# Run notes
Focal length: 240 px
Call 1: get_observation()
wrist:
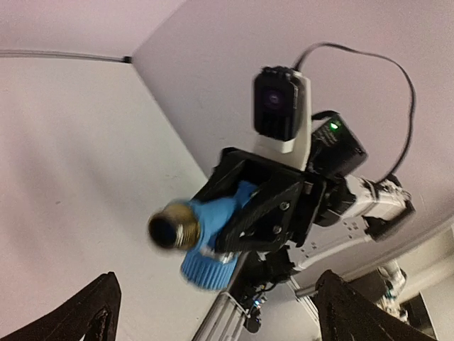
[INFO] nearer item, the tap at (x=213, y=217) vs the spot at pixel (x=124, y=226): tap at (x=213, y=217)
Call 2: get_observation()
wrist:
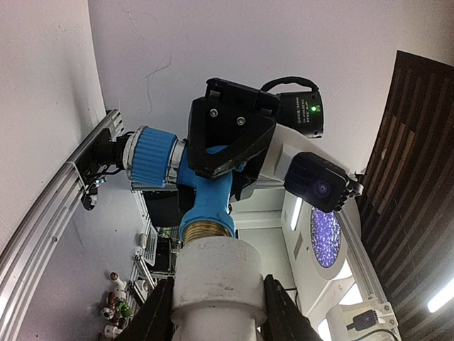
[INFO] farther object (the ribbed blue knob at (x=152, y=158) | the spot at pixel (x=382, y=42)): spot at pixel (x=382, y=42)
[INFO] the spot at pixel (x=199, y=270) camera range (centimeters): 7.8
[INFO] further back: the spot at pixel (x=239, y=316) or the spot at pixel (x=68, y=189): spot at pixel (x=68, y=189)
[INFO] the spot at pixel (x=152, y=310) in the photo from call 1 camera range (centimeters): 35.5
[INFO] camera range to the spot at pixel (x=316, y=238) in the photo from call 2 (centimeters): 354.5
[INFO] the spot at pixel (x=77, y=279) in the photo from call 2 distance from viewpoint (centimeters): 46.7
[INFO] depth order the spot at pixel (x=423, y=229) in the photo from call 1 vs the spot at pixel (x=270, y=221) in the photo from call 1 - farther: spot at pixel (x=423, y=229) in the photo from call 1
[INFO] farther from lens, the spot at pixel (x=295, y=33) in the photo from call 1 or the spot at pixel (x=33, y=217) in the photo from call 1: spot at pixel (x=295, y=33) in the photo from call 1
